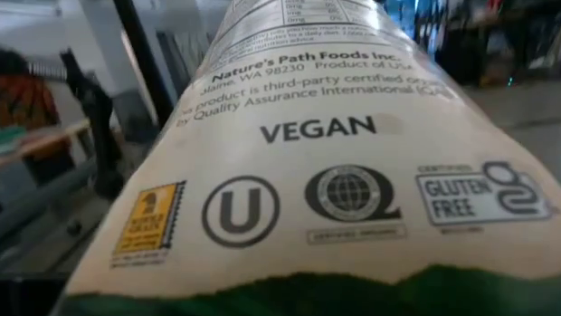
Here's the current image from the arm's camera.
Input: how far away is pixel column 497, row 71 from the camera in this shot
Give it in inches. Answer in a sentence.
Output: Pixel column 497, row 71 lies at roughly 163.0 inches from the camera.
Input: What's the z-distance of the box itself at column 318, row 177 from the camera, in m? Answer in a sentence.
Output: From where the picture was taken, the box itself at column 318, row 177 is about 0.052 metres away.
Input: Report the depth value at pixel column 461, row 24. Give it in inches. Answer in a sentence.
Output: The depth of pixel column 461, row 24 is 161.0 inches.
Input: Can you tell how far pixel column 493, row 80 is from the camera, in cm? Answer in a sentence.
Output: The distance between the lens and pixel column 493, row 80 is 418.6 centimetres.
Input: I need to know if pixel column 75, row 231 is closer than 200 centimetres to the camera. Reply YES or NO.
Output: NO.
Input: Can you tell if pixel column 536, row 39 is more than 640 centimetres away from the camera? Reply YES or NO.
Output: NO.
